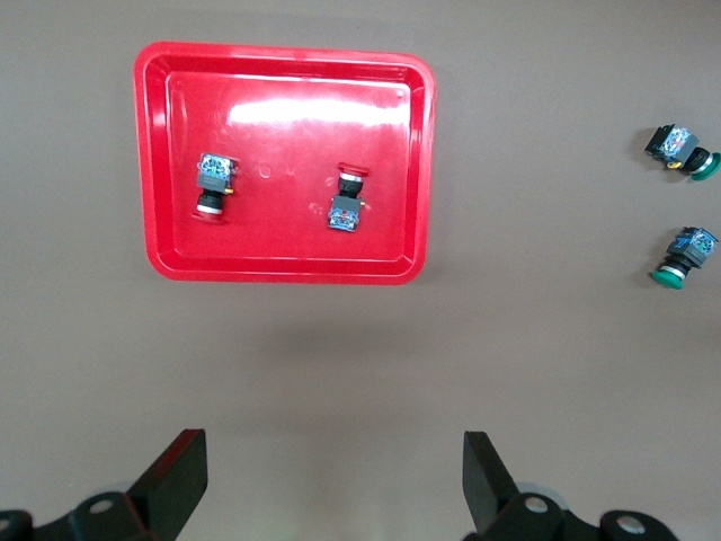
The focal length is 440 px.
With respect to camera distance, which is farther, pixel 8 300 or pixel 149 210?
pixel 8 300

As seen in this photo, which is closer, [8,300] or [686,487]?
[8,300]

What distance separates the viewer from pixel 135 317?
55.9 centimetres

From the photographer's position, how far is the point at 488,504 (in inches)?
4.74

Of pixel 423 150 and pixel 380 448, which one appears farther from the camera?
pixel 380 448

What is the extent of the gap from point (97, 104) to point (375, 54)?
0.325m

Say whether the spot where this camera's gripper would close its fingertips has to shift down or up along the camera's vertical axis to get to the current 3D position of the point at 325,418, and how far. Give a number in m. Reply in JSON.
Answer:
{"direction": "down", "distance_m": 0.137}

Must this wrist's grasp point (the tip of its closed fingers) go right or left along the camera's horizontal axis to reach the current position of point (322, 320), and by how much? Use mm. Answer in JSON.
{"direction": "left", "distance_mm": 44}

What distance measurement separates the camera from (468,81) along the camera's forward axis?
517mm

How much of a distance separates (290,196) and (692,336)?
0.585 meters

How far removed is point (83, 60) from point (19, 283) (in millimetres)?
283

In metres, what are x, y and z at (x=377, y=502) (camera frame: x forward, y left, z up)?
(0.641, -0.021, -0.334)

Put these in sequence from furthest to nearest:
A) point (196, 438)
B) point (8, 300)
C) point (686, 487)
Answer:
point (686, 487) > point (8, 300) > point (196, 438)

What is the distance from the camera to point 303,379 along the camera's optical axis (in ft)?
1.936

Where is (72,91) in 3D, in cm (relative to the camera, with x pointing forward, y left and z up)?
(49.6, 33.4, 21.1)

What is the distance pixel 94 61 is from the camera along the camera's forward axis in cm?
49.1

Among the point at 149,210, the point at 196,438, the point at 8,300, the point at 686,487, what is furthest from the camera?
the point at 686,487

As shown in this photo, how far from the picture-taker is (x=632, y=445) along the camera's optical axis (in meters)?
0.642

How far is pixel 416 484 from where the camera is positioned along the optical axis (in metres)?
0.637

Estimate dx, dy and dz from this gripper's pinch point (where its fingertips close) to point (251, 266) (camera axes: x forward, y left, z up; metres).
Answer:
(0.375, 0.128, 0.073)

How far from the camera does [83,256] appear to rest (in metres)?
0.538

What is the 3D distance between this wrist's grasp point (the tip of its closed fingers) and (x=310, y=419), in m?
0.466

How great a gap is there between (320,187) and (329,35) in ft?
0.565

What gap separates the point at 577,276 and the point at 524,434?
23.9 cm

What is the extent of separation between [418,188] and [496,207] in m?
0.111

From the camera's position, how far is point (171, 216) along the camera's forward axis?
531 mm

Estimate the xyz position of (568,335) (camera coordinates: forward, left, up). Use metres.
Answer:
(0.596, -0.280, -0.082)
